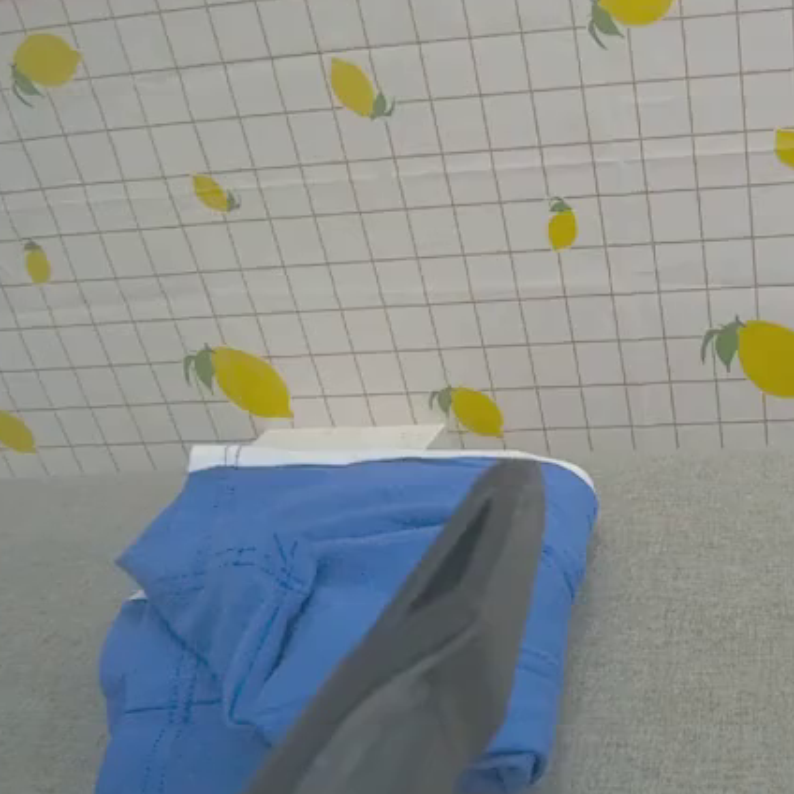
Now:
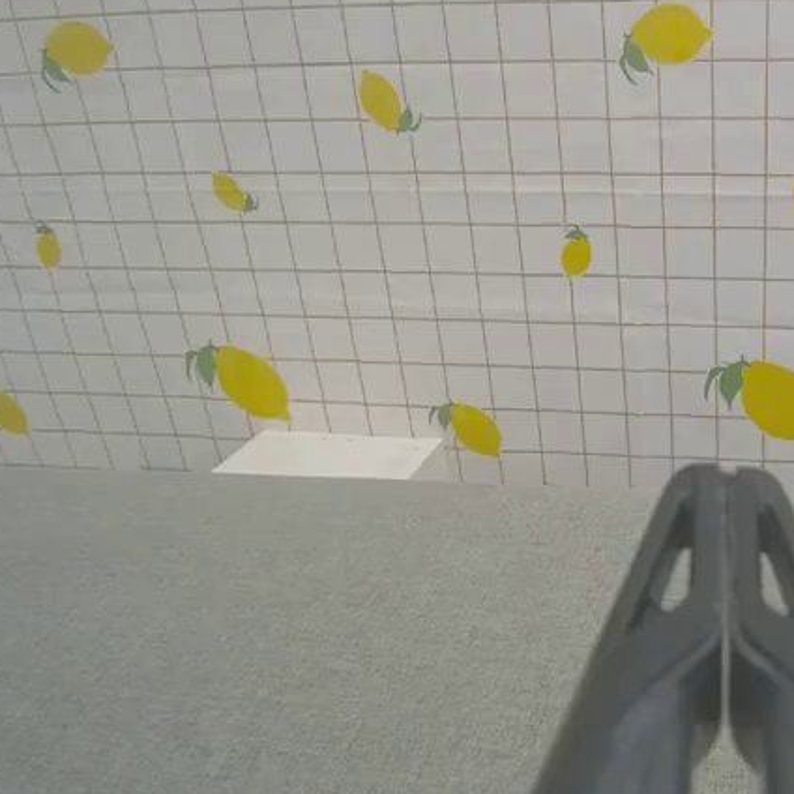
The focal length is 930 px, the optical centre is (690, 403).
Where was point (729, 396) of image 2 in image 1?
[726, 358]
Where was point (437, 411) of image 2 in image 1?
[437, 396]
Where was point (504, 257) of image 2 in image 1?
[490, 236]
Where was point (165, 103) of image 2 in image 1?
[139, 109]
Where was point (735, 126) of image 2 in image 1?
[710, 84]
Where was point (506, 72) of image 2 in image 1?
[476, 48]
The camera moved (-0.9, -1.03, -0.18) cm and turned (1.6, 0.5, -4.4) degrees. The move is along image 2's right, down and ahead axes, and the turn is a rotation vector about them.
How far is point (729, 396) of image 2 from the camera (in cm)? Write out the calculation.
Same point in image 1: (726, 358)
Lens distortion: small
With the camera's turn undone = (726, 358) rotated by (-1.6, -0.5, 4.4) degrees = (720, 387)
Disparity in x = 720 - 729 = -9 px, too small to triangulate
Depth ≈ 95.7 cm
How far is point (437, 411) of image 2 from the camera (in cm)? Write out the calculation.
Same point in image 1: (437, 396)
Lens distortion: small
With the camera's turn undone = (437, 396) rotated by (-1.6, -0.5, 4.4) degrees = (429, 402)
Disparity in y = 402 - 411 = -9 px, too small to triangulate
Depth ≈ 101.5 cm
